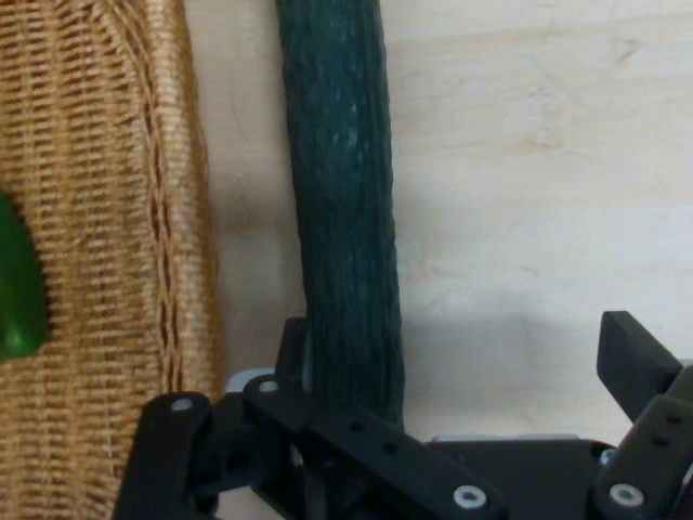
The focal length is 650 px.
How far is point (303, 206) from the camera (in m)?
0.224
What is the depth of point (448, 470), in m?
0.100
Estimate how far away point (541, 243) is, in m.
0.238
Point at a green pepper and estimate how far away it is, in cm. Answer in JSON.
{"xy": [23, 291], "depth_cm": 24.3}
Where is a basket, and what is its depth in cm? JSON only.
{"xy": [104, 161], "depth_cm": 25.6}
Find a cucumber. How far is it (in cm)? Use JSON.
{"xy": [332, 46], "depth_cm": 21.8}
